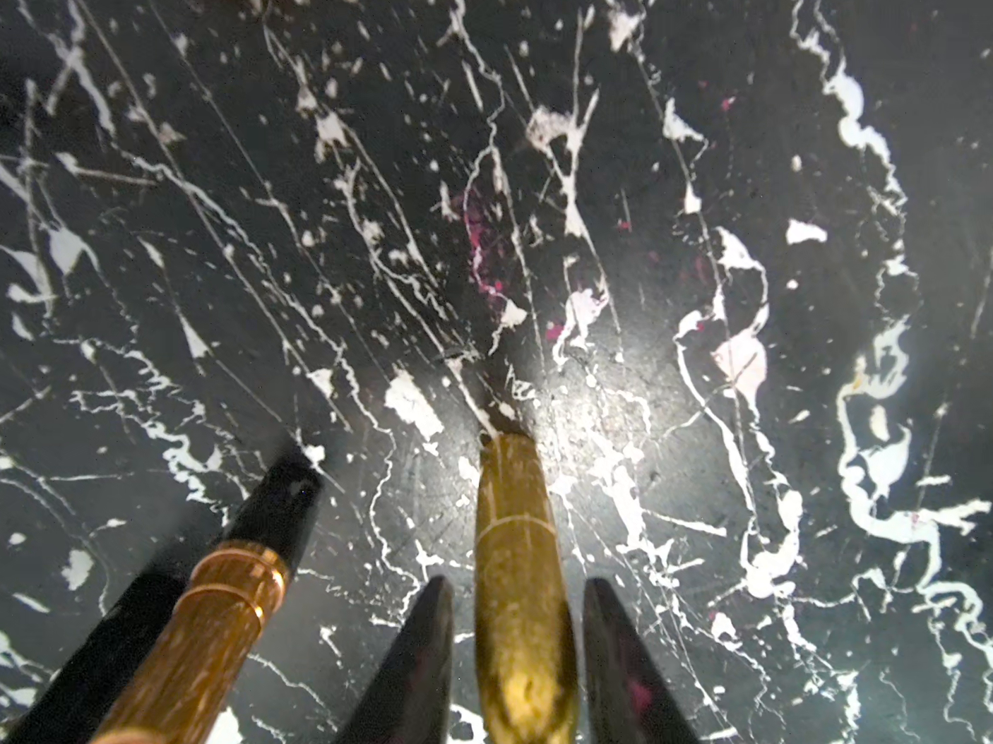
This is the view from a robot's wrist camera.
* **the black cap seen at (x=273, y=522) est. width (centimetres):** 1.7
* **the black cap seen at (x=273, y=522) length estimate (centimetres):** 2.5
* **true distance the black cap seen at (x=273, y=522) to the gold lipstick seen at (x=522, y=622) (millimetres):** 68
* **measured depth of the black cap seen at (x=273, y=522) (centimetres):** 11.6
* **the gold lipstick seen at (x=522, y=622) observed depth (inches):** 3.4
